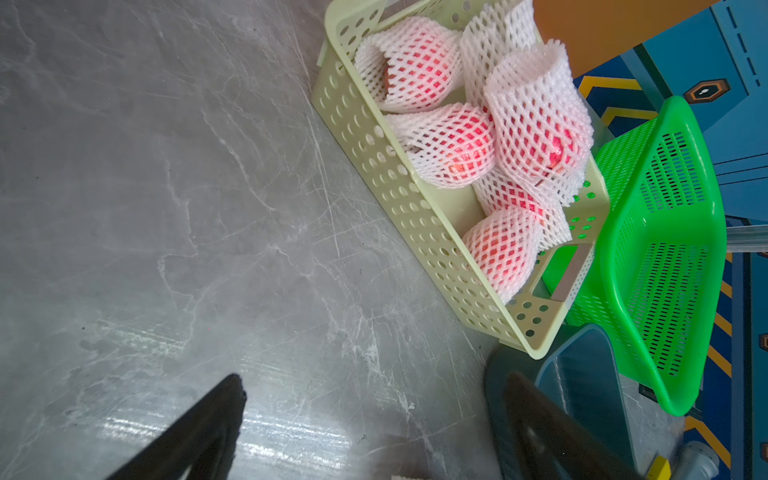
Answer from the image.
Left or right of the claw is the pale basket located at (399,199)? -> Right
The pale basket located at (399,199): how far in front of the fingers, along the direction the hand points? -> Approx. 14.9 cm
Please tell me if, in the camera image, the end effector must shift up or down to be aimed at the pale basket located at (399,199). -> Up
